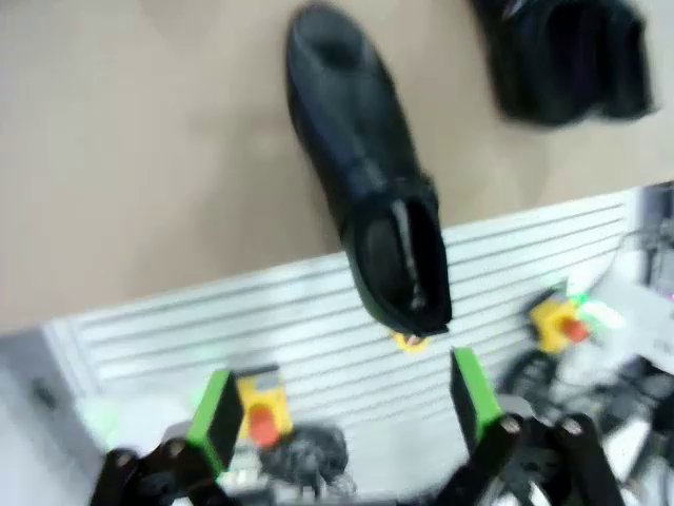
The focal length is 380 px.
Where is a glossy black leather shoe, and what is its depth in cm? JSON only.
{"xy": [348, 116], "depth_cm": 24.8}
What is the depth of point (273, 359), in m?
0.51
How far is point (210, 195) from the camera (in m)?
0.29
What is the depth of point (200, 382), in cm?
49.0
